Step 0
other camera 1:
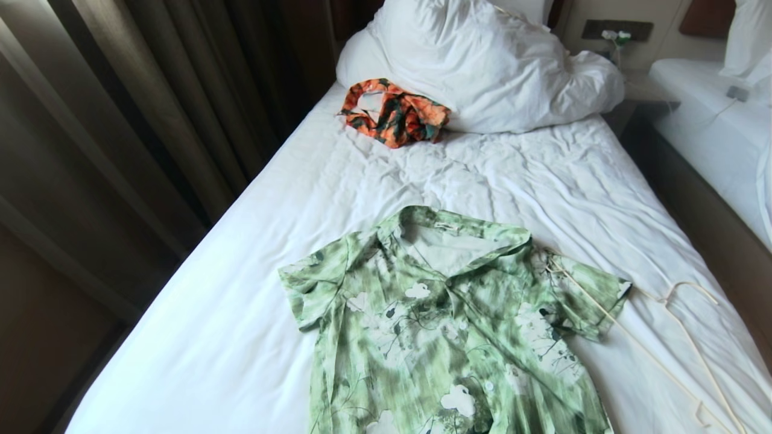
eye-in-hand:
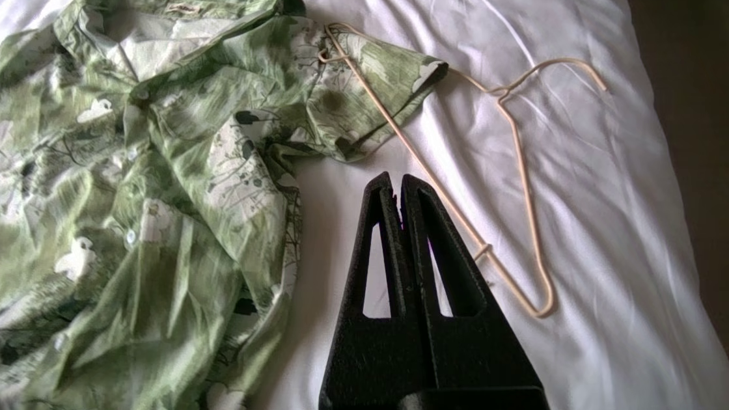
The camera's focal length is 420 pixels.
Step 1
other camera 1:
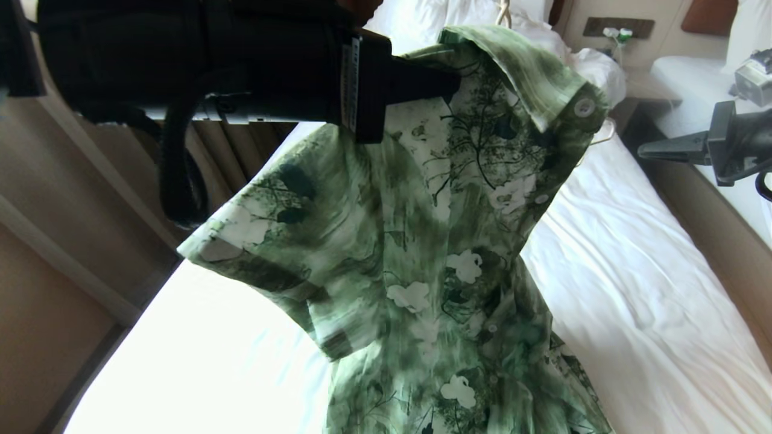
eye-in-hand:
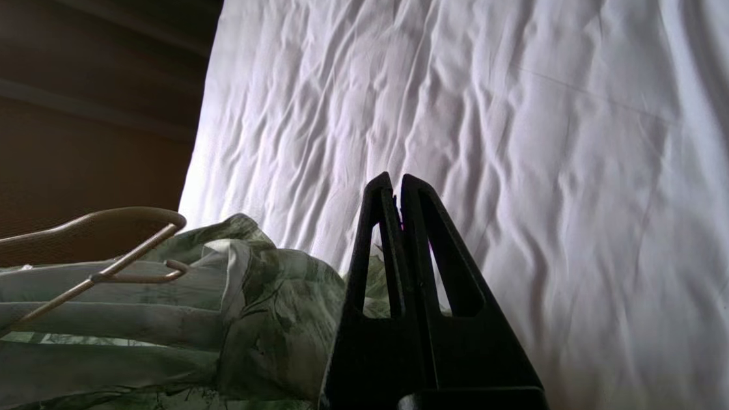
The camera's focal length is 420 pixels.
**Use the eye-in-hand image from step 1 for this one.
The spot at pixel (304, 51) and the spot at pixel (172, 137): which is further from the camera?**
The spot at pixel (172, 137).

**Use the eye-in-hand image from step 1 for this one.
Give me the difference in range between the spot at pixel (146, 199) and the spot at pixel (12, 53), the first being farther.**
13.0 in.

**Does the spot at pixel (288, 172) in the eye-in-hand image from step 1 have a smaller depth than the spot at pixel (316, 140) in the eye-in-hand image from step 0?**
Nope.

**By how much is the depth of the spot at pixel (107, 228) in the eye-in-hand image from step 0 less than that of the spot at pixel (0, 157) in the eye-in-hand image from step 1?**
31.7 in.

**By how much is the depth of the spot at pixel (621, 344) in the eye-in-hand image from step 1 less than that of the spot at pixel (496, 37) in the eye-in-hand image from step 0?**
6.2 in.

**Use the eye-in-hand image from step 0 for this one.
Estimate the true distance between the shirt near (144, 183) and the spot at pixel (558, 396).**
15.1 in.

